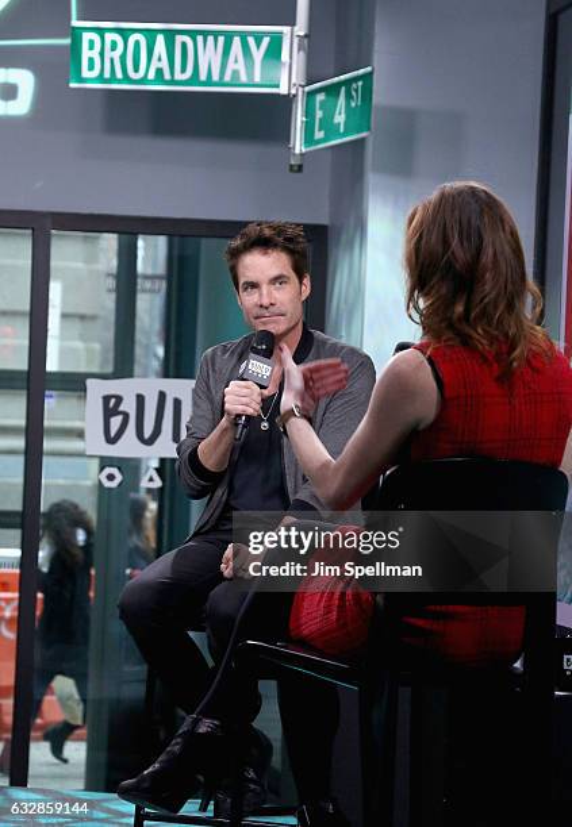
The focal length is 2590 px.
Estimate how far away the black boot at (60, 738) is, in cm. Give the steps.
Opposite edges: (66, 720), (54, 758)
Physical size: about 14.2 cm
Size in pixels = sqrt((66 - 54)^2 + (758 - 720)^2) = 40 px
Depth = focal length * physical size / size in pixels = 2590 * 14.2 / 40 = 919.5 cm
